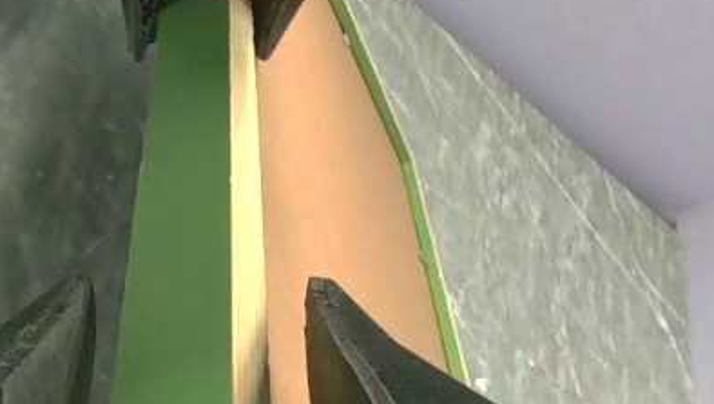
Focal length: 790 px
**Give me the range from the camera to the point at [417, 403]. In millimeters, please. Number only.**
90

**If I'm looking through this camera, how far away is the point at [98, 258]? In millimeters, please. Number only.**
425

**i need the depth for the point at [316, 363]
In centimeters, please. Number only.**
12.6

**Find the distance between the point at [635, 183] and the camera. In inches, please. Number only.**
36.2

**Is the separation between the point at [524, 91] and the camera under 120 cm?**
yes

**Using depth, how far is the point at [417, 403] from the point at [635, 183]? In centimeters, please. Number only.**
88.1

